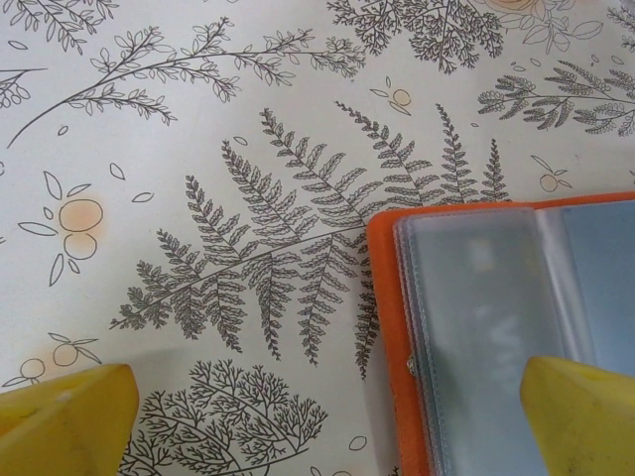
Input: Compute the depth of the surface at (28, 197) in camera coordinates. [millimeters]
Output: approximately 122 mm
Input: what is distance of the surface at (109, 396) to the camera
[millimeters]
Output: approximately 84 mm
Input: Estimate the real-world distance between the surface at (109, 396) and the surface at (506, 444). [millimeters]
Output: approximately 118 mm
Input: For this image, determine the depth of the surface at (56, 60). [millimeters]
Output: approximately 132 mm
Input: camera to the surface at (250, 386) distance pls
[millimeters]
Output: approximately 125 mm
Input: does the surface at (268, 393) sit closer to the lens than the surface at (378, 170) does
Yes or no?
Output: yes
